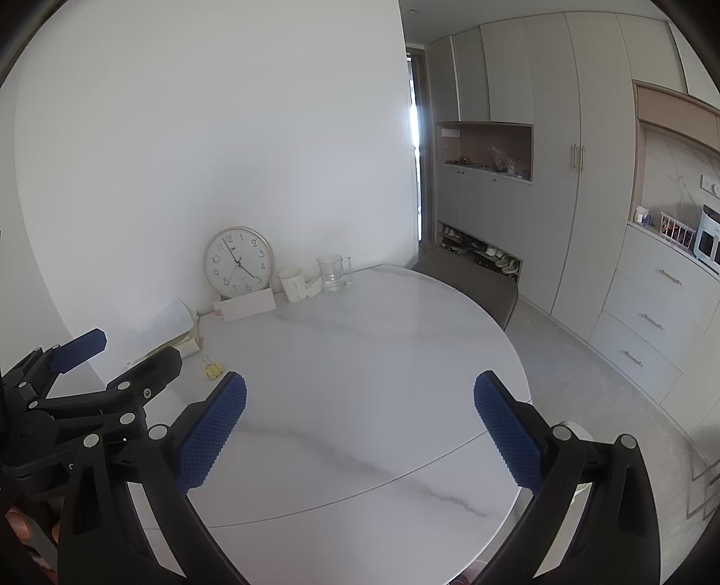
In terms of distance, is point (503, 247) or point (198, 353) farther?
point (503, 247)

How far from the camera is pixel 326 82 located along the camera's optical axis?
739 millimetres

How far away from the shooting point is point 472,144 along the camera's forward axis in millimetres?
2226

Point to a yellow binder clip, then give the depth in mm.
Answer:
(211,367), 679 mm

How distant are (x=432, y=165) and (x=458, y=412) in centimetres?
272.6

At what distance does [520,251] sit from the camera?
193.5 cm

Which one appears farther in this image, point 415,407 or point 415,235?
point 415,235

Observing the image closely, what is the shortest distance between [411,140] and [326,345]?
2.773ft

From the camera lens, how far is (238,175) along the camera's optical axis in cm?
78.7

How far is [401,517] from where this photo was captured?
0.36 m

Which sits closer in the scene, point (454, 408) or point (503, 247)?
point (454, 408)

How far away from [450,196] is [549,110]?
4.707 ft

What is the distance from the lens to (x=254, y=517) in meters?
0.36

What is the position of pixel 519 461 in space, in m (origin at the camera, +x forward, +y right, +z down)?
(0.067, 0.052, 0.054)

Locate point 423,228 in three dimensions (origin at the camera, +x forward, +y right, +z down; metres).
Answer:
(3.113, 0.746, -0.789)

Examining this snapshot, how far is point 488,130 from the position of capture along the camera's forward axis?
1946mm

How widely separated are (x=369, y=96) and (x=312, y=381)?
96.4cm

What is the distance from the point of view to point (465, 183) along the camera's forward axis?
2.29m
